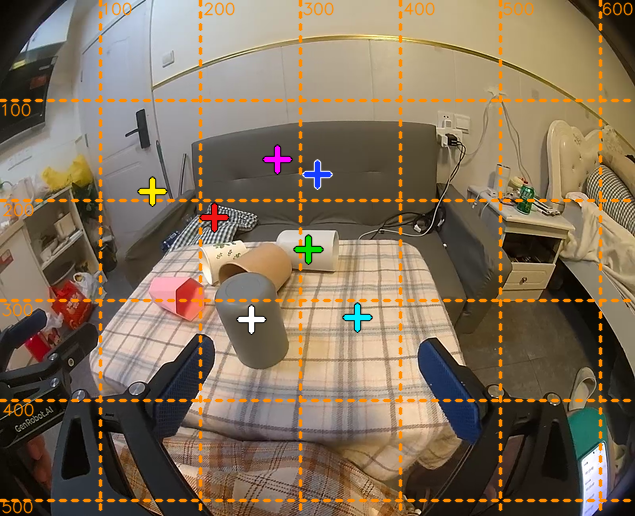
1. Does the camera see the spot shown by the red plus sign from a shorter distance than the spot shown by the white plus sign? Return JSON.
{"result": false}
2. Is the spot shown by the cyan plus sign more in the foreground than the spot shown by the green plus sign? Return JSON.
{"result": true}
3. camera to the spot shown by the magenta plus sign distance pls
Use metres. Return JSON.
{"result_m": 0.986}
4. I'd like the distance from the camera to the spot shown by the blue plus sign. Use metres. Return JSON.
{"result_m": 0.988}
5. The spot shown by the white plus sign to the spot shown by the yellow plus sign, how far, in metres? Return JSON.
{"result_m": 1.564}
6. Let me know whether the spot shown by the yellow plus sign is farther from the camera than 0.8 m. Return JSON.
{"result": true}
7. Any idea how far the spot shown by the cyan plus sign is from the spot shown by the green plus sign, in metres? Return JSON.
{"result_m": 0.137}
